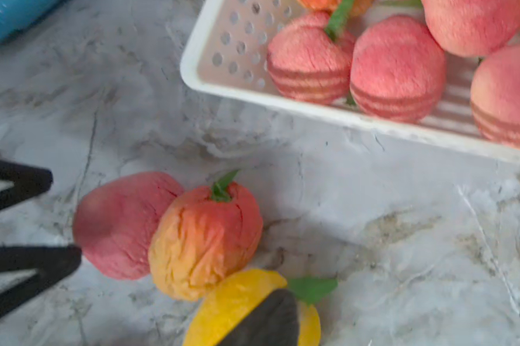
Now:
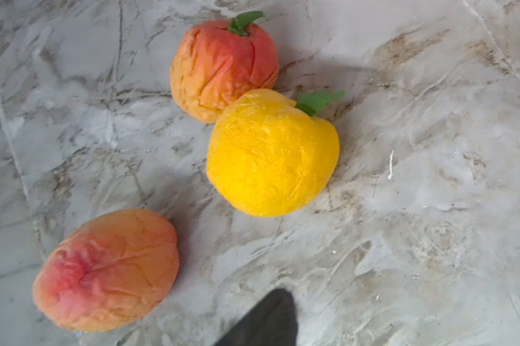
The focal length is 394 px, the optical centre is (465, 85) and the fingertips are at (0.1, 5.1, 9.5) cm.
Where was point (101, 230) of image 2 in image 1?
out of view
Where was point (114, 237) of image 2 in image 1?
out of view
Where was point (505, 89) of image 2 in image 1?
[490, 292]
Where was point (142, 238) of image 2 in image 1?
out of view
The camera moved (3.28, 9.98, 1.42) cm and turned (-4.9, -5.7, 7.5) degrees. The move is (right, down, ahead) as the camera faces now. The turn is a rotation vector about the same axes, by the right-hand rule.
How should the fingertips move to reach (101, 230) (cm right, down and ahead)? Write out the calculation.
In image 1: out of view, so can't triangulate
Depth ~ 23.8 cm
Right of the camera ~ -22.1 cm
Down from the camera ~ 8.2 cm
From the fingertips = (right, down, depth) - fingertips = (-22.1, 8.2, 23.8) - (0.1, 5.1, 9.5) = (-22.2, 3.1, 14.3) cm
Would the fingertips close on that exact spot? no
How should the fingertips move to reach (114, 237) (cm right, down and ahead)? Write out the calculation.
In image 1: out of view, so can't triangulate
Depth ~ 23.9 cm
Right of the camera ~ -21.4 cm
Down from the camera ~ 8.7 cm
From the fingertips = (right, down, depth) - fingertips = (-21.4, 8.7, 23.9) - (0.1, 5.1, 9.5) = (-21.5, 3.6, 14.4) cm
Would the fingertips close on that exact spot? no
